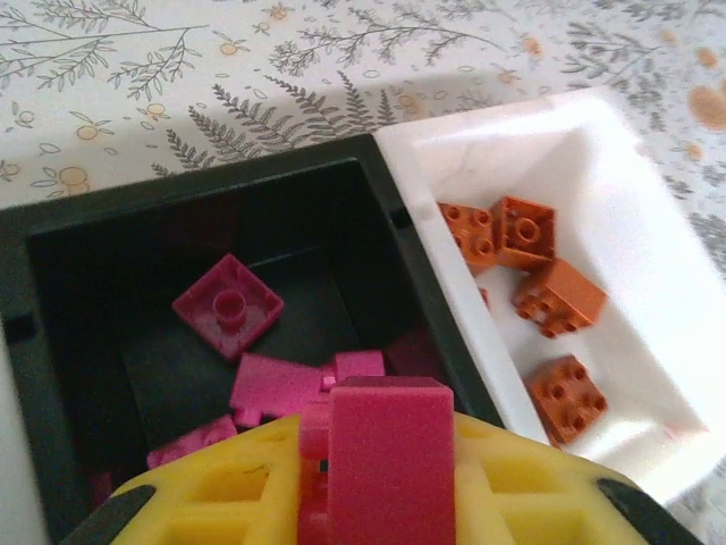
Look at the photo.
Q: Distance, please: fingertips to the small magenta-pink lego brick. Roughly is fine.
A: 1 inch
